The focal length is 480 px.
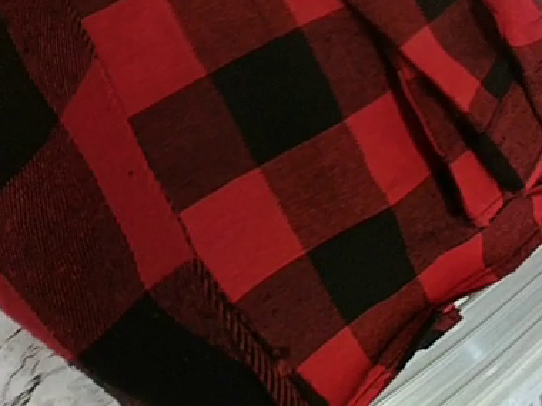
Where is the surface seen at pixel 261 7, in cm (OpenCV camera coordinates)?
(-0.5, -7.1, 16.7)

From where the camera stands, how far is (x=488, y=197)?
0.203 metres

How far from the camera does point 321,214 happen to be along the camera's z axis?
18.8 centimetres

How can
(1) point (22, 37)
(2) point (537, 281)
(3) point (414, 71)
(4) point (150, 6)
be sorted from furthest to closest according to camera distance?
(2) point (537, 281) → (3) point (414, 71) → (4) point (150, 6) → (1) point (22, 37)

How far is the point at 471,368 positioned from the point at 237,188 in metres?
0.162

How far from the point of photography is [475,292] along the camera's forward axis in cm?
22.9

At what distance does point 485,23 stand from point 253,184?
13.6 centimetres

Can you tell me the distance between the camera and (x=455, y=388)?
230 millimetres

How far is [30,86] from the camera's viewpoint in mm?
103

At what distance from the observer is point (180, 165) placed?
0.556 feet

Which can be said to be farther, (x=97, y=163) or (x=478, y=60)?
(x=478, y=60)

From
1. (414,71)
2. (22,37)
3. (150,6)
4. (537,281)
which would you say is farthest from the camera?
(537,281)

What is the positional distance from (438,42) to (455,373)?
6.61 inches

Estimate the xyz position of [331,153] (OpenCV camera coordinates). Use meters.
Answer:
(0.023, -0.019, 0.183)

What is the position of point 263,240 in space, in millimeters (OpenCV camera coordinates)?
(-3, 14, 183)

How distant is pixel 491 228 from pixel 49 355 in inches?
7.93

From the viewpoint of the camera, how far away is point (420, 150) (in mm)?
199

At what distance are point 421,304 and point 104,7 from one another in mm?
180

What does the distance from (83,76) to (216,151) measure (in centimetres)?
7.1

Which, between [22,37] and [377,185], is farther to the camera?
[377,185]

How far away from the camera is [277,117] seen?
17.7 centimetres

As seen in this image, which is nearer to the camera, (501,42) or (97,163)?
(97,163)

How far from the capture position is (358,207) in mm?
189
